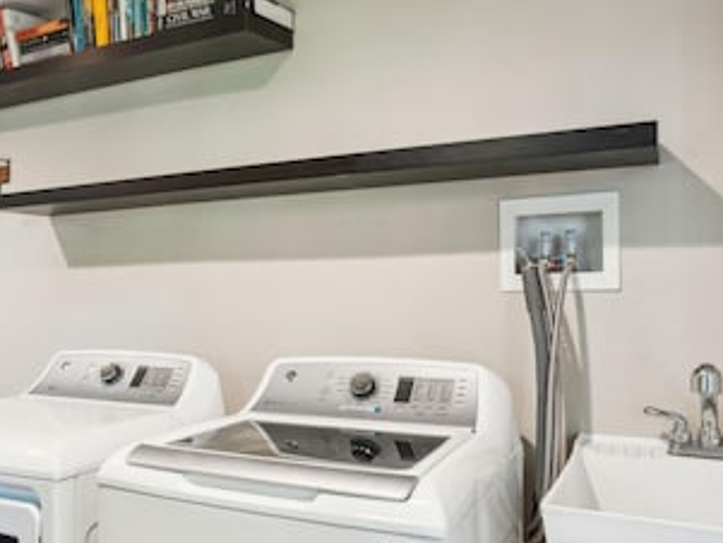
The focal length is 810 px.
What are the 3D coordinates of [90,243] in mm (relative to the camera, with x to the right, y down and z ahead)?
(-905, -93, 2585)

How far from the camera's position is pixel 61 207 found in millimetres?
2510

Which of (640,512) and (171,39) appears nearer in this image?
(640,512)

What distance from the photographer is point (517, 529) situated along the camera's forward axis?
1.82m

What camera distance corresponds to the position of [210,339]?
2370 mm

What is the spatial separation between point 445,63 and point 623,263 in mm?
652

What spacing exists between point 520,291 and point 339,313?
1.57 feet

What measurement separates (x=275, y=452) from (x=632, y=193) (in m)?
1.00

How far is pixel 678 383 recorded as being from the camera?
187 centimetres

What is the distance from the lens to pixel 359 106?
7.18 ft

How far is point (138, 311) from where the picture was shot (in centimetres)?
248

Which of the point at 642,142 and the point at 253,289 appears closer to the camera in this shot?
the point at 642,142

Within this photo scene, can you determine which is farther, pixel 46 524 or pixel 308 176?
pixel 308 176

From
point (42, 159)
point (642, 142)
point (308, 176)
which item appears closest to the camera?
point (642, 142)

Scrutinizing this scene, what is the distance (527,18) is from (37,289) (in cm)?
178

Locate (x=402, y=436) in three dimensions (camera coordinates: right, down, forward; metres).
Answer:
(0.08, 0.34, 1.67)

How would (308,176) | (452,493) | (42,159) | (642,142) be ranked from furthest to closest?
(42,159), (308,176), (642,142), (452,493)

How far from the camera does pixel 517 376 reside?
6.56 ft

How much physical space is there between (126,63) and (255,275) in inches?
28.2

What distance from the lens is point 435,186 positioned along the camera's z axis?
2101 millimetres

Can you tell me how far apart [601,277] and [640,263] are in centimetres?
8

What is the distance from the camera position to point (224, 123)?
2362mm

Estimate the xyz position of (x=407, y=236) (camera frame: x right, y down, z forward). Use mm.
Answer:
(109, -88, 2126)
